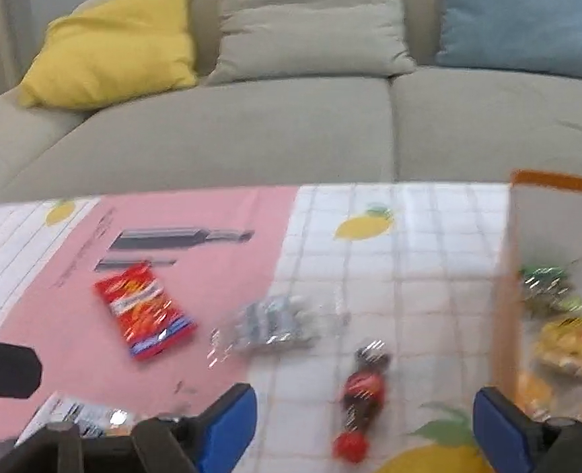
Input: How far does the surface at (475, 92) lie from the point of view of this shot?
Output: 35.2in
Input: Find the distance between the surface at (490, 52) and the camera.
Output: 40.9in
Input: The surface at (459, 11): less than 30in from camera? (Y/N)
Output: N
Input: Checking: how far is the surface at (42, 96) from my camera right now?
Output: 41.3in
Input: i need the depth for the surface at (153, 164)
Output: 30.5in
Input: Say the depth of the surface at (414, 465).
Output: 11.8in
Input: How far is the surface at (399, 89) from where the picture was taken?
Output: 38.1in
